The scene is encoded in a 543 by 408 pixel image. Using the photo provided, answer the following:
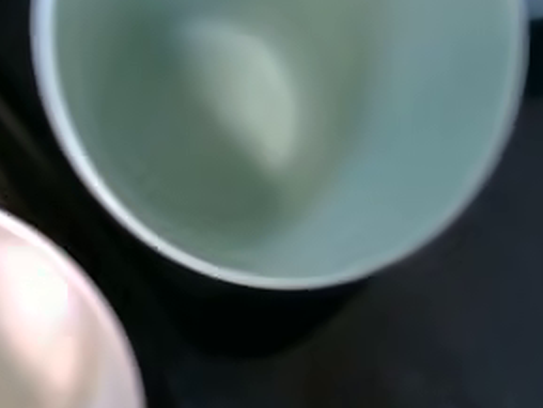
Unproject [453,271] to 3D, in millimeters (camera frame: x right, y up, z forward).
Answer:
(52, -20, 193)

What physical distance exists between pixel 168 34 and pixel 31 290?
0.078 m

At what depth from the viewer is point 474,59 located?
0.111 meters

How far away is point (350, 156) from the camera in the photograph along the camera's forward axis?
0.483ft

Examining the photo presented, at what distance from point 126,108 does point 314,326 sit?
8.2cm

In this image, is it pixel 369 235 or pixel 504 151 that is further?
pixel 504 151

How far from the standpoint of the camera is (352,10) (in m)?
0.141

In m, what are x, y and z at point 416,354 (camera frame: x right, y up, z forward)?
(0.042, -0.045, 0.191)

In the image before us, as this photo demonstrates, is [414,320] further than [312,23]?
Yes

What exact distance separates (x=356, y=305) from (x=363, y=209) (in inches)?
2.60

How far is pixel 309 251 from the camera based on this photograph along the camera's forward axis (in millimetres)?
118

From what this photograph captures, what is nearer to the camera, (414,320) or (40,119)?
(40,119)

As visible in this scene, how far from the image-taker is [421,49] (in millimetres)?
125

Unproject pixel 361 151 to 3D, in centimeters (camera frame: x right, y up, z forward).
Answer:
(1.9, 1.1, 14.3)

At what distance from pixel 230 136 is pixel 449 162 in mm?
75

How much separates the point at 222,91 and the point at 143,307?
6.3 centimetres

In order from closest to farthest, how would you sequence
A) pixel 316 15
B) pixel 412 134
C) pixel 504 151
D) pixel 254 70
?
pixel 412 134 → pixel 316 15 → pixel 254 70 → pixel 504 151

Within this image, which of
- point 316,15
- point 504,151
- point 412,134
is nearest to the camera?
point 412,134

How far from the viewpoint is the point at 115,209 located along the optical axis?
0.277 ft

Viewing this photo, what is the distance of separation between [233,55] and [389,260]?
9.4 cm

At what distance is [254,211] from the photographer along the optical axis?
168 millimetres

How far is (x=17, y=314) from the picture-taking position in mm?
156

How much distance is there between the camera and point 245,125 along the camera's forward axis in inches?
6.79
